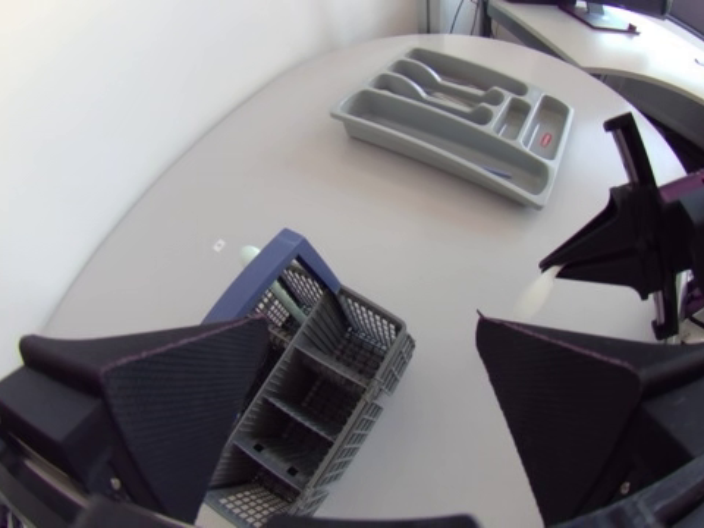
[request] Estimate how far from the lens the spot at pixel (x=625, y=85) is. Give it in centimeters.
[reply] 124.0
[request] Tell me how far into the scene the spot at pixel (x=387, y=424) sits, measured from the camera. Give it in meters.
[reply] 0.323
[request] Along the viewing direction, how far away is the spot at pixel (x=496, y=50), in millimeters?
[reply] 642
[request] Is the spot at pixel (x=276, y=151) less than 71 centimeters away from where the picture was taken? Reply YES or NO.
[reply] YES.
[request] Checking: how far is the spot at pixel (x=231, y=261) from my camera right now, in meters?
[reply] 0.456
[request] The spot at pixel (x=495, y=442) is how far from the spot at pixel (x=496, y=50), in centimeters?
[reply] 82.3
